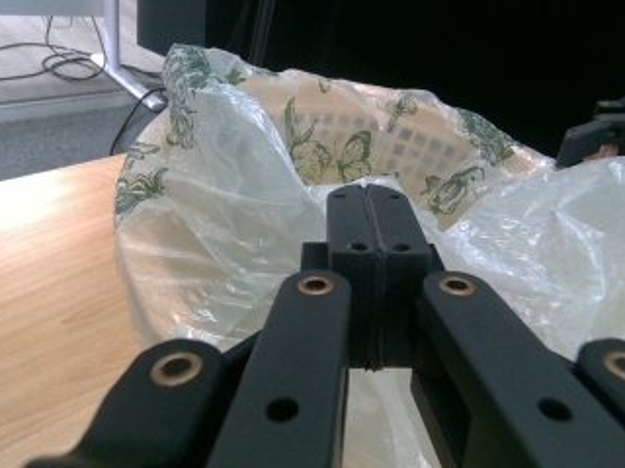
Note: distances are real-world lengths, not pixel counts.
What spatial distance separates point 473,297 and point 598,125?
0.263 meters

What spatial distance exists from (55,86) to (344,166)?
196.1cm

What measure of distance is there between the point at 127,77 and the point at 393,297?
7.224 ft

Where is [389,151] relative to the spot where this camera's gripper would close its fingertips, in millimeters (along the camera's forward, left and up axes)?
(183, -42, 53)

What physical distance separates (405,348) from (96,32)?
260.1 centimetres

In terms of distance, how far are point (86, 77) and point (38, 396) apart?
1.960m

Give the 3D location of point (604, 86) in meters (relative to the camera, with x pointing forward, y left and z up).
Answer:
(0.980, -0.709, 0.359)

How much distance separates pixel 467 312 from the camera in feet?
0.230

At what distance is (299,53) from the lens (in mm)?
1730

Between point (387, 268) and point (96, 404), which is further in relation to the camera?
point (96, 404)

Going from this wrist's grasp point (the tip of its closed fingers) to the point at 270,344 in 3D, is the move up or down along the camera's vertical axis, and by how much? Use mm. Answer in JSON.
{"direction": "down", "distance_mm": 21}

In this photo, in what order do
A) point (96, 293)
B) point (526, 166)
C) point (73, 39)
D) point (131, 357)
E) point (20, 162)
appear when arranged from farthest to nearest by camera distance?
point (73, 39)
point (20, 162)
point (96, 293)
point (131, 357)
point (526, 166)

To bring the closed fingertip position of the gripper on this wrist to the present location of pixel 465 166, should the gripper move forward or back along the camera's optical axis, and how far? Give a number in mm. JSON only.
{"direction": "forward", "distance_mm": 177}

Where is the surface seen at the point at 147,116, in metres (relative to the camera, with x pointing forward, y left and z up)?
(1.840, 0.698, 0.502)

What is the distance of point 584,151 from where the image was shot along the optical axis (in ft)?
0.877

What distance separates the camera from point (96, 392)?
0.349m

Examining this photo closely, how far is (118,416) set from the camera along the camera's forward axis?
5.4 cm

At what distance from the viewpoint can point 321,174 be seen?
28.7cm

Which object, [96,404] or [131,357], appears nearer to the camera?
[96,404]

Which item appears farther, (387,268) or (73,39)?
(73,39)

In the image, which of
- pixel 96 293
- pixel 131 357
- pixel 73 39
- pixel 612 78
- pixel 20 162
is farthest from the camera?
pixel 73 39

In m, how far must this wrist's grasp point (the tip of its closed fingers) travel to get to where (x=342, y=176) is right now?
0.187

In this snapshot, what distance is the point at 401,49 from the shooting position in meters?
1.440

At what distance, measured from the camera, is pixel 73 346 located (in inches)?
14.63

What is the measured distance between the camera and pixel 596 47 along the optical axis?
0.974 metres

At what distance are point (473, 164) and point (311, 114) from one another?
0.114m

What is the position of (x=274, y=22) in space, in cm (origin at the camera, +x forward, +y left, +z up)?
(159.7, 14.1, 79.6)
